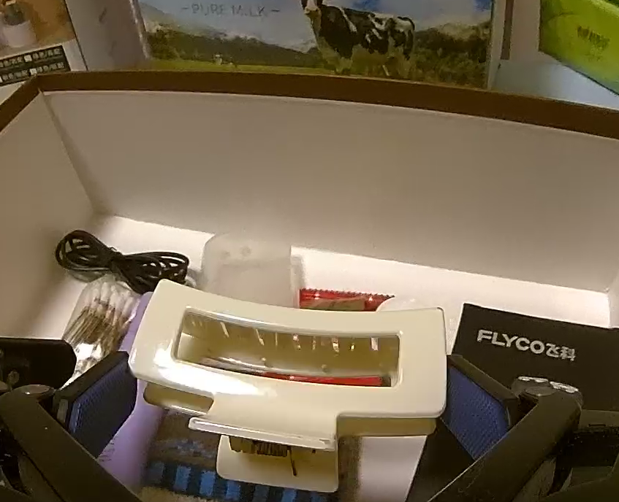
When the point at <384, 172> and the point at <576, 341> are compared by camera distance, the farther is the point at <384, 172>.
The camera sees the point at <441, 20> at a depth of 32 centimeters.
The z-distance from the camera to the point at <183, 103> is 27 centimeters.
The point at <44, 124> appears at a camera distance of 30 centimeters.
The depth of the point at <317, 160> is 27 centimeters.
The range from the camera to the point at <208, 351> is 14 centimeters.
The distance separating the point at <208, 351> and the point at <441, 20> is roughly 27 centimeters.
